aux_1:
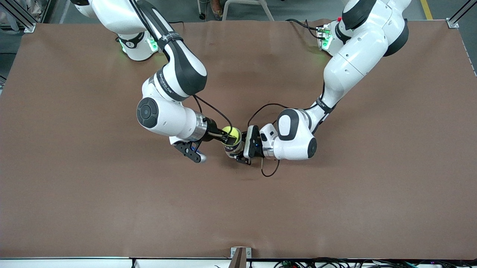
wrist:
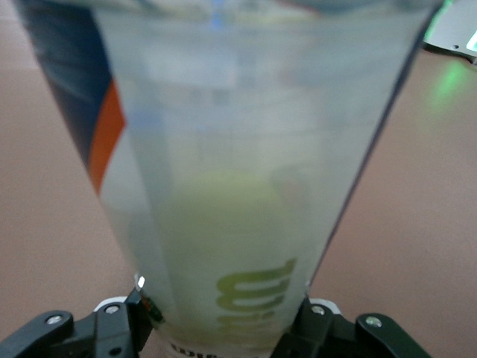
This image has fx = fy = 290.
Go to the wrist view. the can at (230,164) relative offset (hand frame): right 0.8 centimeters, then up 7.5 centimeters, then back 9.5 centimeters
